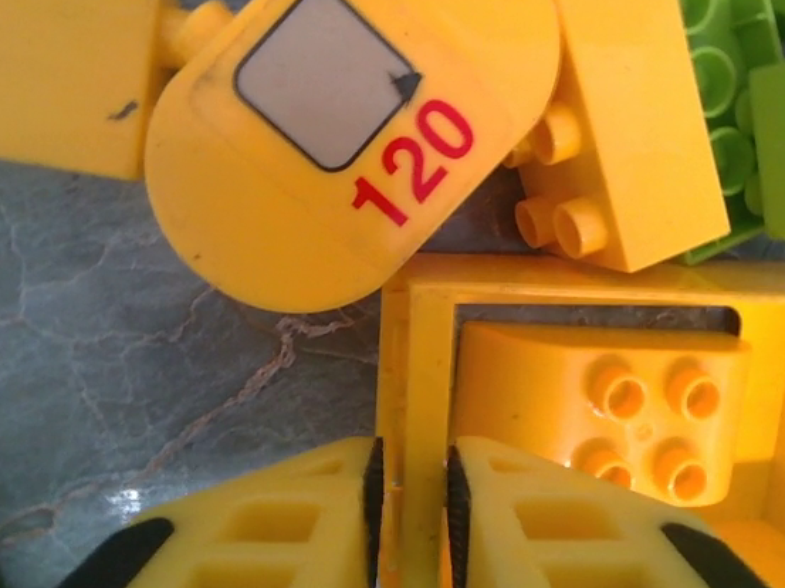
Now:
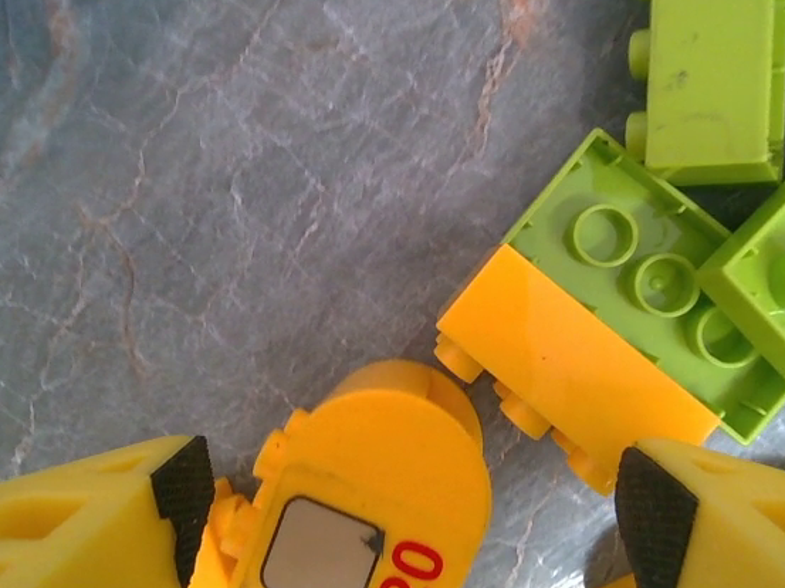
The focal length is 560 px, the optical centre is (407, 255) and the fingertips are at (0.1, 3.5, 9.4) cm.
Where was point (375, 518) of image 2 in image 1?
[413, 55]
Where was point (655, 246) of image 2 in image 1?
[712, 40]
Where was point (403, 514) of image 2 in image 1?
[449, 64]
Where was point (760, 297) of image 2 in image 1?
out of view
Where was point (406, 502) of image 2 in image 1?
[458, 50]
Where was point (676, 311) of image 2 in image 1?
[706, 112]
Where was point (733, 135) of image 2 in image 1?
out of view
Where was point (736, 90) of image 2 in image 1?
out of view
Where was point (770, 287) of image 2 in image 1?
out of view
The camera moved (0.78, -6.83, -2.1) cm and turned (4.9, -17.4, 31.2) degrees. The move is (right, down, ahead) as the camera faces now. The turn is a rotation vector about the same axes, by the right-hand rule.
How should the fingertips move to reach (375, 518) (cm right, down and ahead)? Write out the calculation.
Match in image 1: (413, 55)
Lens distortion: small
Without the rotation = (413, 55) rotated by (-4.9, 17.4, -31.2) degrees = (484, 82)
Shift in y = 82 - 518 = -436 px
Pixels from centre = 82 - 255 = -173 px
Depth = (focal length · move down - pixels from centre · move ahead) / shift = (560 · (-6.83) - (-173) · (-2.1)) / (-436) = (-3824.8 - 363.3) / (-436) = -4188.1 / (-436) = 9.6 cm
Right of the camera = (x - centre x) · depth / focal length = (375 - 407) · 9.6 / 560 = -0.5 cm
Down from the camera = (y - centre y) · depth / focal length = (518 - 255) · 9.6 / 560 = 4.5 cm
From the fingertips = (right, down, depth) - fingertips = (-0.5, 4.5, 9.6) - (0.1, 3.5, 9.4) = (-0.6, 1.0, 0.2) cm
Would closing now pinch that exact spot? maybe
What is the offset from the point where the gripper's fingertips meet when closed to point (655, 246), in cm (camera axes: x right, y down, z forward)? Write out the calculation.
Match in image 1: (712, 40)
Lens distortion: small
Without the rotation = (712, 40) rotated by (-4.9, 17.4, -31.2) degrees = (766, -138)
Shift in y = -138 - 246 = -384 px
Pixels from centre = -138 - 255 = -393 px
Depth = (focal length · move down - pixels from centre · move ahead) / shift = (560 · (-6.83) - (-393) · (-2.1)) / (-384) = (-3824.8 - 825.3) / (-384) = -4650.1 / (-384) = 12.1 cm
Right of the camera = (x - centre x) · depth / focal length = (655 - 407) · 12.1 / 560 = 5.4 cm
Down from the camera = (y - centre y) · depth / focal length = (246 - 255) · 12.1 / 560 = -0.2 cm
From the fingertips = (right, down, depth) - fingertips = (5.4, -0.2, 12.1) - (0.1, 3.5, 9.4) = (5.3, -3.7, 2.7) cm
Would closing now pinch that exact spot? no
